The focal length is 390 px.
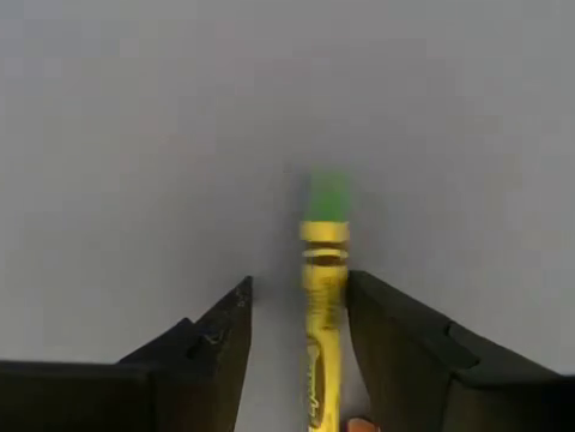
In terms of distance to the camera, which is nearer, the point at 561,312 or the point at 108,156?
the point at 108,156

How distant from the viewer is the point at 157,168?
3.71 inches

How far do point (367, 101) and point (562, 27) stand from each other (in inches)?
1.91

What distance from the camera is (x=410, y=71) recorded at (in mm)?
95

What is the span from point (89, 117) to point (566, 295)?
135 millimetres

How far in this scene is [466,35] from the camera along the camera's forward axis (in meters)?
0.094

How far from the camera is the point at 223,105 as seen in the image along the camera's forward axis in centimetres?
9.3

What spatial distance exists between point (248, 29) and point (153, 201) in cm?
4.7

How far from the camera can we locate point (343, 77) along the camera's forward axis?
0.308ft

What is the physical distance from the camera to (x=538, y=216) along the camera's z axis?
0.106 m

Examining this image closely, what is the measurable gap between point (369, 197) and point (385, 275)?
22mm

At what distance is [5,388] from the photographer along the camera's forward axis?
0.033 meters

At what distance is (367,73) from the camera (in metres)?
0.094

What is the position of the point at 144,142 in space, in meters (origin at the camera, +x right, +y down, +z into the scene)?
(-0.035, -0.018, 0.093)

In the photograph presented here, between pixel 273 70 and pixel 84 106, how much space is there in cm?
4.6

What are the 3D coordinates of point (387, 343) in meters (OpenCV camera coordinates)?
(0.020, 0.025, 0.078)

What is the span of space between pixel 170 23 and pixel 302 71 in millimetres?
32

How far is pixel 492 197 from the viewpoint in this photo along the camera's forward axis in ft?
0.340

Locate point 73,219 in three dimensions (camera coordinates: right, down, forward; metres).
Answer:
(-0.055, 0.001, 0.095)
